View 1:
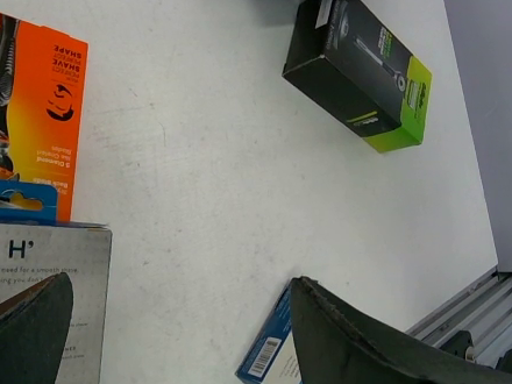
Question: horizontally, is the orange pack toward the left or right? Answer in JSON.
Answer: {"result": "left"}

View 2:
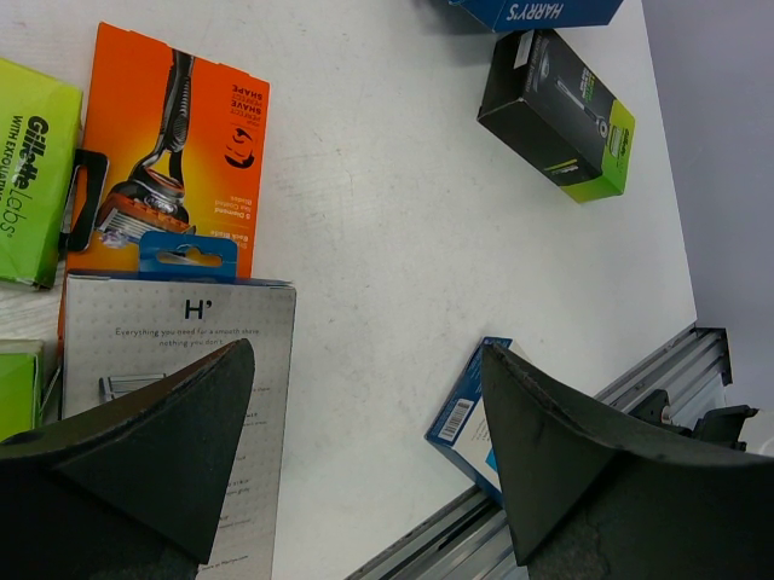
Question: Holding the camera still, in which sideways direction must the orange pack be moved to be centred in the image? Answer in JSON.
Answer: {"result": "right"}

